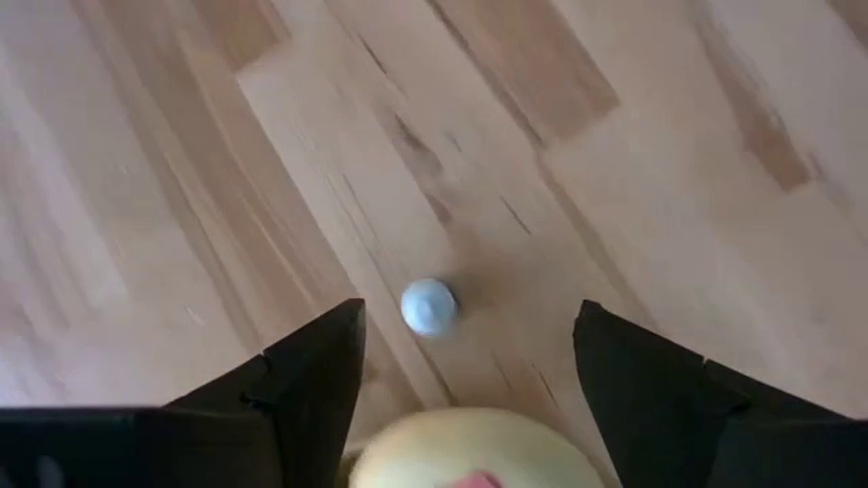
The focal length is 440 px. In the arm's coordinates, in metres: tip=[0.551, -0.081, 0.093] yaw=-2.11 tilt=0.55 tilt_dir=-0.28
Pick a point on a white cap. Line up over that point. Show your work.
White cap: pixel (427, 305)
Going straight down, the gripper lands at: (490, 326)
Offset right in the image ≈ -0.019 m
Offset up in the image ≈ 0.006 m
Image right, in the arm's axes = (cos(yaw), sin(yaw)) = (cos(-2.11), sin(-2.11)) = (-0.513, -0.858)
Image up, in the arm's axes = (-sin(yaw), cos(yaw)) = (0.858, -0.513)
Move = offset right × image right + offset up × image up = -0.019 × (-0.513, -0.858) + 0.006 × (0.858, -0.513) = (0.015, 0.013) m
New position = tip + move = (0.551, -0.081) + (0.015, 0.013) = (0.566, -0.068) m
Distance to move = √(0.015² + 0.013²) = 0.01985 m
Already lined up (within 0.02 m)? 0.01985 < 0.02, so yes
